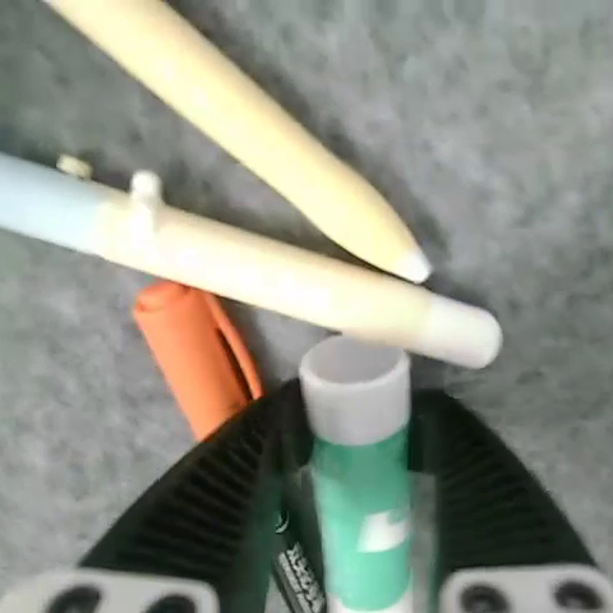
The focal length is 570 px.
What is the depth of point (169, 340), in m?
0.11
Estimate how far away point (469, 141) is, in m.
0.10
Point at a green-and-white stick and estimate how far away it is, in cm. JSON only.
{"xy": [358, 510], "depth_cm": 11.7}
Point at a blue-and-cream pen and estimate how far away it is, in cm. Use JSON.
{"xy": [248, 262], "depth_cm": 10.4}
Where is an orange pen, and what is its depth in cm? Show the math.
Pixel: (198, 358)
Opposite edges: (161, 369), (237, 330)
Apparent size = √((237 − 161)² + (369 − 330)²) = 85 px
True size ≈ 1.7 cm
Distance = focal length × true size / apparent size = 570 × 1.7 / 85 = 11.4 cm
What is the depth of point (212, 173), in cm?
10.7
